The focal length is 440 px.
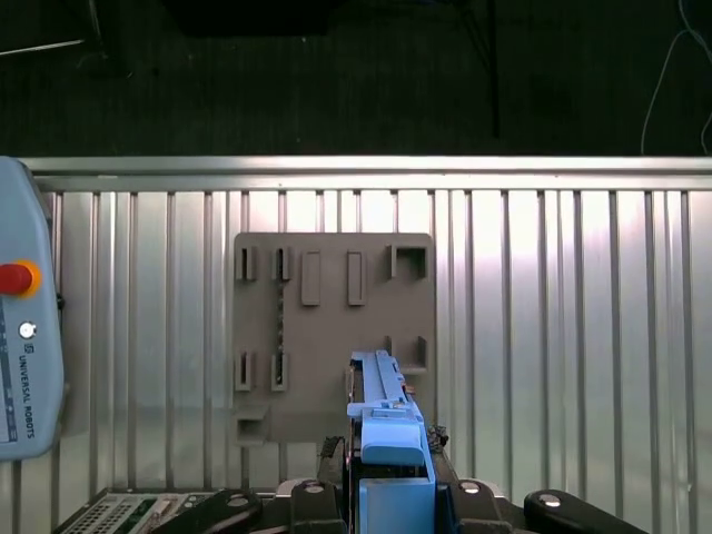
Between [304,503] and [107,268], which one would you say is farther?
[107,268]

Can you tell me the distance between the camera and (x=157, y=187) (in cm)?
46.3

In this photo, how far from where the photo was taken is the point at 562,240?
47.1 centimetres

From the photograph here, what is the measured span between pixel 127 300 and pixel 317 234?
0.212 m

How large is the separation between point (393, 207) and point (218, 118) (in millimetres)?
991

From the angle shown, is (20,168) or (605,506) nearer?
(20,168)

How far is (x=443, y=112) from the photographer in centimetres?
128.2

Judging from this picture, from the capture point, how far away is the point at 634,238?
1.549 ft

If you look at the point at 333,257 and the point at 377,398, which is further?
the point at 333,257

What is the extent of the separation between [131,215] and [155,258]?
53mm

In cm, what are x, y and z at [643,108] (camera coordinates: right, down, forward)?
(86.2, -49.1, 130.5)

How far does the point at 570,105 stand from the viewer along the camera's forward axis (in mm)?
1295

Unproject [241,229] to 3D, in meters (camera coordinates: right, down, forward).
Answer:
(-0.120, -0.045, 0.463)

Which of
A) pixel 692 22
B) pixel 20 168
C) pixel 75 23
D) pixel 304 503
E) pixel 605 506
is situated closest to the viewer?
pixel 304 503

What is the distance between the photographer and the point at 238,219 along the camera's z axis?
1.522ft

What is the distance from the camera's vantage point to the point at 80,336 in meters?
0.457

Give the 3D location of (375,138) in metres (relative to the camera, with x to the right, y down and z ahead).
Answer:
(0.056, -0.388, 1.279)

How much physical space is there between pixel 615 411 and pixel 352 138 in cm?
101.5

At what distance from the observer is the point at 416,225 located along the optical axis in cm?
46.8

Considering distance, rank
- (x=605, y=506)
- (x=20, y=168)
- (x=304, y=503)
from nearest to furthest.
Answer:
(x=304, y=503), (x=20, y=168), (x=605, y=506)

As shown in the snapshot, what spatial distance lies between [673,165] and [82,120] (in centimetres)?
142.5

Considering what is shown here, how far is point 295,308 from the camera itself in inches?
17.81

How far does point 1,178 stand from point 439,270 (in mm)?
442
